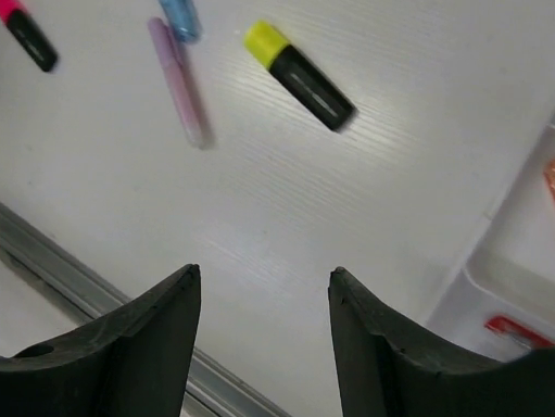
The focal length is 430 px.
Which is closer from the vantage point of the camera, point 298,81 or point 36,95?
point 298,81

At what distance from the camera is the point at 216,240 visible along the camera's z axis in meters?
0.386

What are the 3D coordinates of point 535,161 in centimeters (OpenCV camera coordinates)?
(16.5, -3.0, 27.0)

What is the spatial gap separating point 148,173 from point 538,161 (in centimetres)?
32.5

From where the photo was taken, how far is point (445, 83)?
294 mm

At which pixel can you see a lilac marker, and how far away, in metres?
(176,80), 0.373 metres

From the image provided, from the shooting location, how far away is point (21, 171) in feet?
1.631

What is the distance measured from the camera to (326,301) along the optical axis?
345mm

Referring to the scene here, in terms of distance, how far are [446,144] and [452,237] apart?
0.065m

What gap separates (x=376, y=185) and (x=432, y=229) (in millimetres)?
52

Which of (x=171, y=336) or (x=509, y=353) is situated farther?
(x=509, y=353)

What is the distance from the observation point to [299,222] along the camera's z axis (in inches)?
13.78

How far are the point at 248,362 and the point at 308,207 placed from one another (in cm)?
15.3

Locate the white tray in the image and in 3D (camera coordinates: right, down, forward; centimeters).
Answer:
(531, 186), at (16.4, -1.4, 27.2)

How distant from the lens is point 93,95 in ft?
1.433

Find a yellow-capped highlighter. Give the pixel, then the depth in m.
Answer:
(300, 74), 0.324 m

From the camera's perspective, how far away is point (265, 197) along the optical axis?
36.1cm

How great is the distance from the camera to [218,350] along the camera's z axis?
0.395 m

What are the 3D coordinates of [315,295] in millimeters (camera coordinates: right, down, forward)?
(31, 72, 349)

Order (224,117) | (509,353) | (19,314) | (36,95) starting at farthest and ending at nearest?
(19,314) → (36,95) → (224,117) → (509,353)
